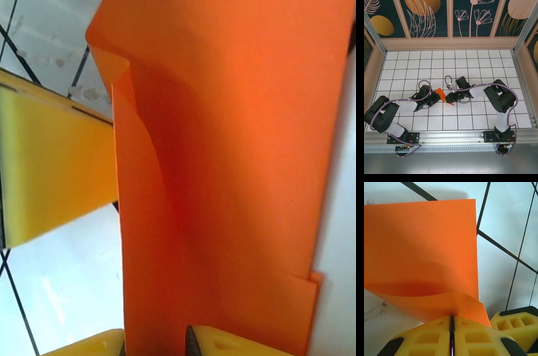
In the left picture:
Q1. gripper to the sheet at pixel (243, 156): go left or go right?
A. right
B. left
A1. A. right

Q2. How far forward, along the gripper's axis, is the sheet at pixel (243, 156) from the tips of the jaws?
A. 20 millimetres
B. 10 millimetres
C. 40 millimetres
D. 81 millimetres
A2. A. 20 millimetres

